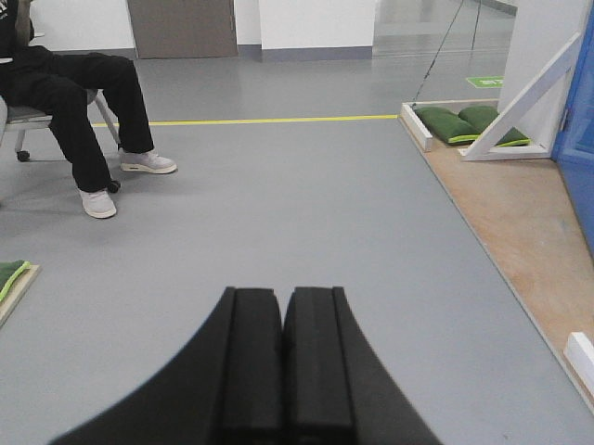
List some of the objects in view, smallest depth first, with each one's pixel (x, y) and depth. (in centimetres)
white wooden frame: [578, 350]; 111.4 cm
white sneaker: [98, 205]; 187.9 cm
blue door: [574, 149]; 193.4 cm
white wooden frame: [564, 61]; 194.4 cm
white sneaker: [150, 162]; 221.0 cm
white wooden frame: [420, 134]; 235.5 cm
green sandbag: [445, 125]; 236.9 cm
green sandbag: [480, 117]; 246.1 cm

